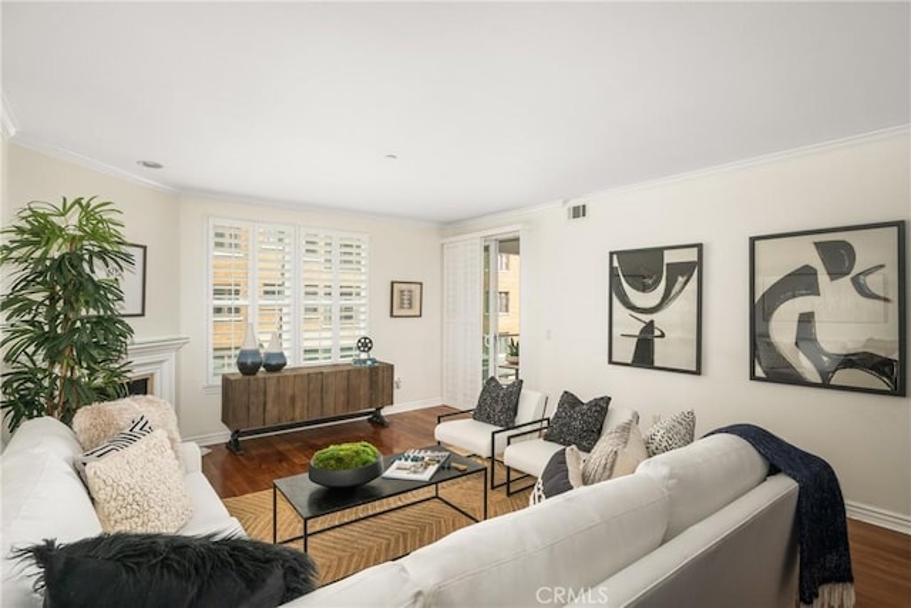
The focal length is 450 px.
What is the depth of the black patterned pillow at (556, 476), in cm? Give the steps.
Edges: (529, 504), (582, 452)
True size ≈ 29.7 cm
Size in the image = √((582 - 529)² + (504 - 452)²) = 74 px
Distance from the camera = focal length · true size / size in the image = 450 · 29.7 / 74 = 180.6 cm
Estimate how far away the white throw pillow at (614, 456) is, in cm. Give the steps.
Edges: (581, 466), (646, 446)
True size ≈ 27.9 cm
Size in the image = √((646 - 581)² + (466 - 446)²) = 68 px
Distance from the camera = focal length · true size / size in the image = 450 · 27.9 / 68 = 184.6 cm
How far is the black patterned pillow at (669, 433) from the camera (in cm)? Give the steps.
Edges: (644, 441), (695, 424)
True size ≈ 26.6 cm
Size in the image = √((695 - 644)² + (441 - 424)²) = 54 px
Distance from the camera = focal length · true size / size in the image = 450 · 26.6 / 54 = 221.7 cm
